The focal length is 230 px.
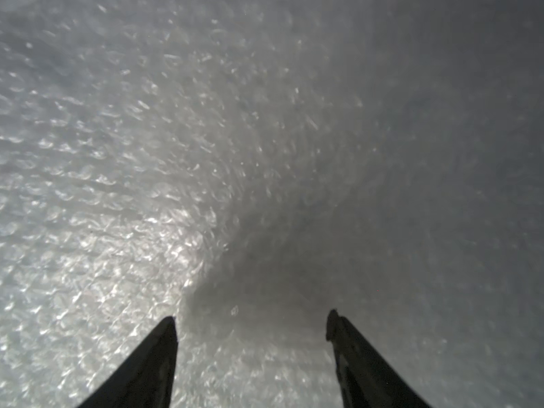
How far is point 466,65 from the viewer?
105mm

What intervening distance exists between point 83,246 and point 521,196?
0.20m

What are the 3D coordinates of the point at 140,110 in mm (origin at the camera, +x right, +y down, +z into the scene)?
(-54, -36, 90)

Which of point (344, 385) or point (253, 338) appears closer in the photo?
point (344, 385)

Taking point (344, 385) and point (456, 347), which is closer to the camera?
point (344, 385)

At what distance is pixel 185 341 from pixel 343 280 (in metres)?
0.08

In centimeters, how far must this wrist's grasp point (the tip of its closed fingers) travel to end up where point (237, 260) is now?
2.8

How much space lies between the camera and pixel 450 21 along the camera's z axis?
0.10 metres

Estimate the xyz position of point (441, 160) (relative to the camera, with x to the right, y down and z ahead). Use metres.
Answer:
(0.076, -0.018, 0.108)

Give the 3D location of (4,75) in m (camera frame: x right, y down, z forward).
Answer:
(-0.106, -0.047, 0.083)

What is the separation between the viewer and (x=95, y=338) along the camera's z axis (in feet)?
0.33

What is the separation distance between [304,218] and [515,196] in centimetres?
10.0

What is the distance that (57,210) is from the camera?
0.09 meters

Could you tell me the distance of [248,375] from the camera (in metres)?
0.11

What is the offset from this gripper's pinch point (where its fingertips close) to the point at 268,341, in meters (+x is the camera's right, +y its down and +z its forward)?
(0.004, 0.011, 0.014)

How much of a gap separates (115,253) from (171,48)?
8.4cm

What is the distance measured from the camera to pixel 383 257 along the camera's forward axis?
11.0cm

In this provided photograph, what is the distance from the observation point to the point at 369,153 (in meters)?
0.10

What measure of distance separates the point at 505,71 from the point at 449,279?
0.09 metres

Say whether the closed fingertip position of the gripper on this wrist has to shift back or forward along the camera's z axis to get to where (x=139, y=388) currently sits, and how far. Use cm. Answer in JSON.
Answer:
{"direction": "back", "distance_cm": 2.9}

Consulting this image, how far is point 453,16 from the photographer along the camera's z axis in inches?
4.00

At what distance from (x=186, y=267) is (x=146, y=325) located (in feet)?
0.11

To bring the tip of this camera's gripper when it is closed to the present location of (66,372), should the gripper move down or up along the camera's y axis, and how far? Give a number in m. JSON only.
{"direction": "down", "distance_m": 0.023}

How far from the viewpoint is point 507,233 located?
4.58 inches
